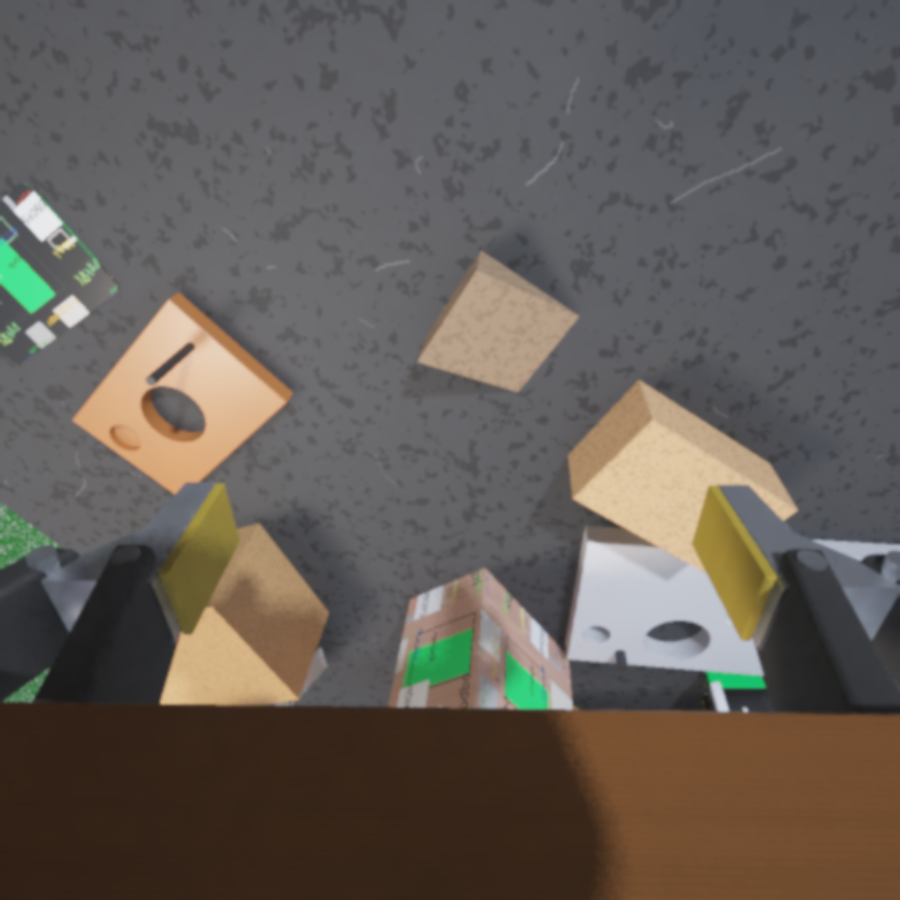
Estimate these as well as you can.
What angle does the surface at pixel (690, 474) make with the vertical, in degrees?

90

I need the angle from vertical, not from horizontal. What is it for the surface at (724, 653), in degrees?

90

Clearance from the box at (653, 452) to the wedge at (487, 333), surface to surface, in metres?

0.04

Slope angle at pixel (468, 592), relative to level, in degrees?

90

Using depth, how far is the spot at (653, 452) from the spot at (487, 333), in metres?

0.09

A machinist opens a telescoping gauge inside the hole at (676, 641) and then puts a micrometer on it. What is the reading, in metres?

0.04

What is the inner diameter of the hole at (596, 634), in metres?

0.02

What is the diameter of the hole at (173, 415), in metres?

0.03

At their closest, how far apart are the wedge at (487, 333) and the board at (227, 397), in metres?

0.08

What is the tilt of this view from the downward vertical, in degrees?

36

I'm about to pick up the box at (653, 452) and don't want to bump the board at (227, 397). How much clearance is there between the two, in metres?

0.15

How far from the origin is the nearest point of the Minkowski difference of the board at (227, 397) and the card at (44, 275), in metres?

0.02

